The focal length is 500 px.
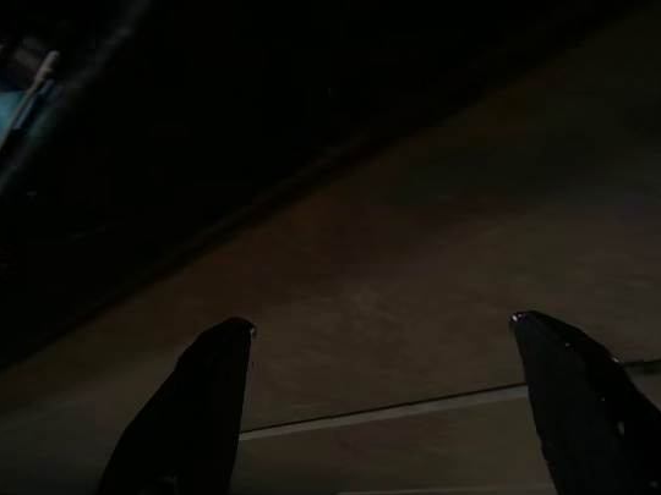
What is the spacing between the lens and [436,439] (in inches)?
13.90

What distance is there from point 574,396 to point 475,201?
2.85 inches

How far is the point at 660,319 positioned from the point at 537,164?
0.347 feet

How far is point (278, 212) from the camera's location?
0.517ft

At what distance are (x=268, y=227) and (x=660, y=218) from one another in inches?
4.60

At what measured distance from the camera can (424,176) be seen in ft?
0.445

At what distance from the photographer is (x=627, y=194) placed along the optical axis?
13.2cm

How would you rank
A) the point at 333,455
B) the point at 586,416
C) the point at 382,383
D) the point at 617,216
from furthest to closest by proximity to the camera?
the point at 333,455, the point at 382,383, the point at 617,216, the point at 586,416

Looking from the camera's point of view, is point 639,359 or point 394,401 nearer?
point 639,359

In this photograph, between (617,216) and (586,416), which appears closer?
(586,416)

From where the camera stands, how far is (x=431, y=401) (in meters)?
0.293

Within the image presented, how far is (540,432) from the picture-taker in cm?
9.6

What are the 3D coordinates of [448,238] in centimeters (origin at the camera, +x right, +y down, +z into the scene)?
(3.8, -0.3, 15.9)

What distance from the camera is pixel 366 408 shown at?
12.25 inches

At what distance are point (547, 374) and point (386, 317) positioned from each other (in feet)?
0.402

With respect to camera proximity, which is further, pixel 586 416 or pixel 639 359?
pixel 639 359

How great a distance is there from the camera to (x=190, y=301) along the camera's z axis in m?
0.218

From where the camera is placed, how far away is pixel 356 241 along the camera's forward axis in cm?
16.7

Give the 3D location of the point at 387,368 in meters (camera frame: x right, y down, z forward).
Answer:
(0.029, 0.063, 0.256)

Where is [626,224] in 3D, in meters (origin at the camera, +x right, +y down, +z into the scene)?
(0.086, -0.007, 0.143)

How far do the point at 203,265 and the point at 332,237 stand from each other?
57 mm

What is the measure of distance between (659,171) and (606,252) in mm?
38

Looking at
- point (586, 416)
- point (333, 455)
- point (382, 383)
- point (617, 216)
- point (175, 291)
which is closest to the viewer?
point (586, 416)
